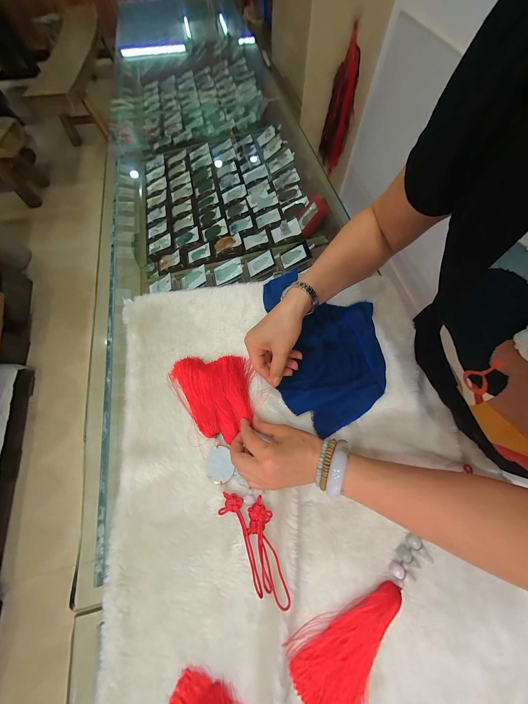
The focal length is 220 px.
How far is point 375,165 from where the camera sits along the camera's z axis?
1.478 m

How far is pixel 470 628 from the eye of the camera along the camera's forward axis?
0.261m

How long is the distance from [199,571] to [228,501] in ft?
0.282

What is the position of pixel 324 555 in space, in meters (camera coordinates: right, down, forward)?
(0.080, 0.266, 0.293)

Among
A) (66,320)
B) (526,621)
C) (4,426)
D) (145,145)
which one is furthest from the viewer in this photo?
(66,320)

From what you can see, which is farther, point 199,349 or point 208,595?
point 199,349

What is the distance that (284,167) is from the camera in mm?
723

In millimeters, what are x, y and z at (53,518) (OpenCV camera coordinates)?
(-961, 759, 1021)

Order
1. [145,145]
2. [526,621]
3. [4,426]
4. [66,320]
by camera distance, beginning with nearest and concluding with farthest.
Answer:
[526,621], [145,145], [4,426], [66,320]

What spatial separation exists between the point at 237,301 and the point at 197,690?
512mm

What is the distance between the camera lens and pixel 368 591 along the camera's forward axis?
0.910 ft

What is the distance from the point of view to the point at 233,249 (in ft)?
2.039

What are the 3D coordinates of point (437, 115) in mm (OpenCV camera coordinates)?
(168, -229, 217)

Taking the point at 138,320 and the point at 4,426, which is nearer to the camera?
the point at 138,320

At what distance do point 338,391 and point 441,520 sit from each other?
18.2cm

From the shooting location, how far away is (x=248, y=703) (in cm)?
24.6

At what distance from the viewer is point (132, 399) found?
1.198 feet

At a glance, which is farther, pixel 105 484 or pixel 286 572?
pixel 105 484

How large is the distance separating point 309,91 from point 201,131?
0.693m

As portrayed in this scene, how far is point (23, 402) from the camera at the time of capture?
117.2cm

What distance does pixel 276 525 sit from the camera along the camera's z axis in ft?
0.974

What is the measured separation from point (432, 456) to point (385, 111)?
184.9 cm

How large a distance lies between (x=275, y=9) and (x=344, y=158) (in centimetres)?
133.2
